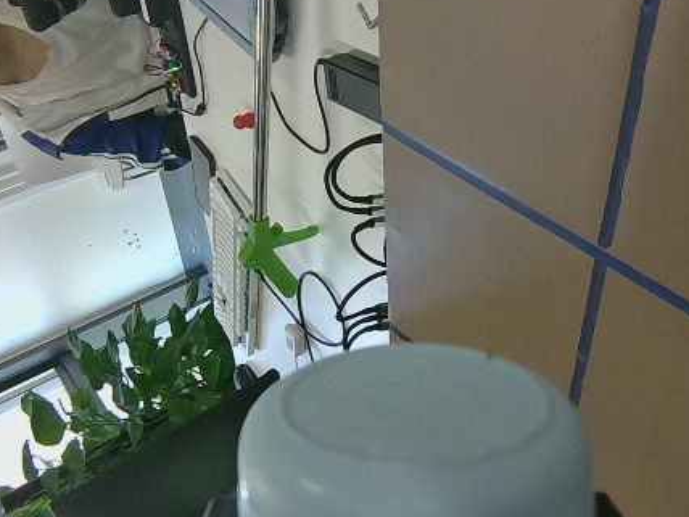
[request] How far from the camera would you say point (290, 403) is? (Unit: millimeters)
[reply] 120 millimeters
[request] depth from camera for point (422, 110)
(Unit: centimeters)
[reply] 59.8 centimeters
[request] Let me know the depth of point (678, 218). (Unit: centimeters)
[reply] 43.5 centimeters
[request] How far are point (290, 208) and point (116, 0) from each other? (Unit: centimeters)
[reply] 40.0 centimeters
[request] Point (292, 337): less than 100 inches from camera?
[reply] yes
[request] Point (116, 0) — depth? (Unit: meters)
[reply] 1.101 meters
